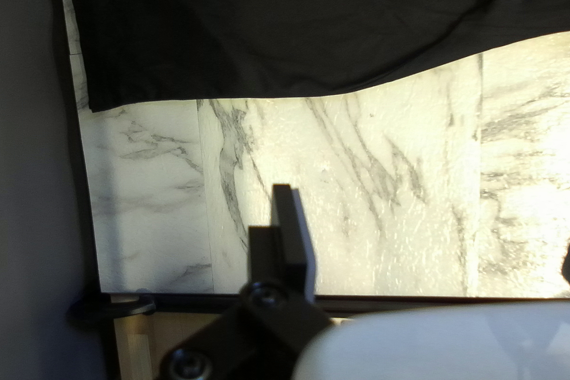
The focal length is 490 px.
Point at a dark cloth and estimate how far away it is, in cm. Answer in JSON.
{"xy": [212, 25], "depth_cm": 54.5}
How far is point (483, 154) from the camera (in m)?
0.511
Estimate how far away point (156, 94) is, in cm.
57.6
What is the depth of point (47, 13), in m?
0.591
